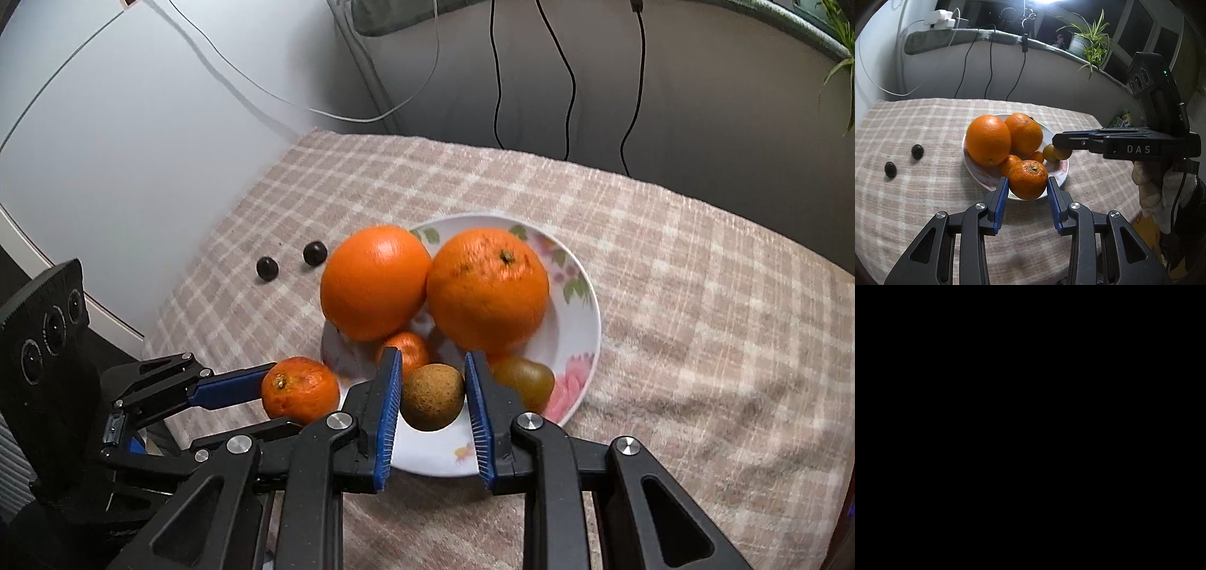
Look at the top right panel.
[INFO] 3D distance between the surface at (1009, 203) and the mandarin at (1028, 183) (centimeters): 8.6
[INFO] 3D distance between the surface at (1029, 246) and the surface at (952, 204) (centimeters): 11.4
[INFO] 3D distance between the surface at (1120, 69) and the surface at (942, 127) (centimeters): 193.4
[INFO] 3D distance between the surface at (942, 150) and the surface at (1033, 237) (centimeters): 19.5
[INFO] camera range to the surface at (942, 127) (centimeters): 23.2
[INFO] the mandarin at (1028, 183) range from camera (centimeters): 10.8
